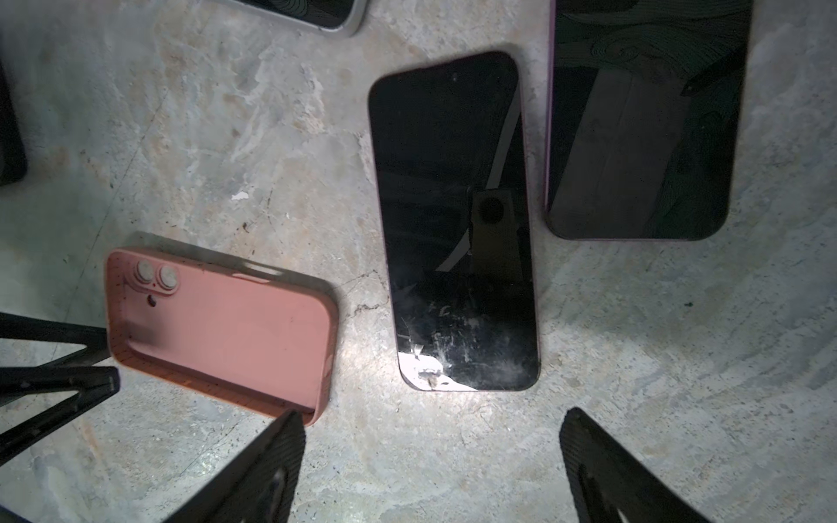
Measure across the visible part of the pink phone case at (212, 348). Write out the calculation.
True size ≈ 7.7 cm
Edges: (201, 392), (232, 271)
Apparent size = √((232 − 201)² + (392 − 271)²) = 125 px
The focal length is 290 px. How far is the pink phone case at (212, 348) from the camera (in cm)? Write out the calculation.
Distance = focal length × true size ÷ apparent size = 290 × 7.7 ÷ 125 = 17.9 cm
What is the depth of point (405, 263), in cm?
14.8
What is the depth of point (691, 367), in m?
0.13
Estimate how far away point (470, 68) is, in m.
0.13
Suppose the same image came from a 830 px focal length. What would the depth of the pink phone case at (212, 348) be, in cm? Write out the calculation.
Distance = focal length × true size ÷ apparent size = 830 × 7.7 ÷ 125 = 51.1 cm
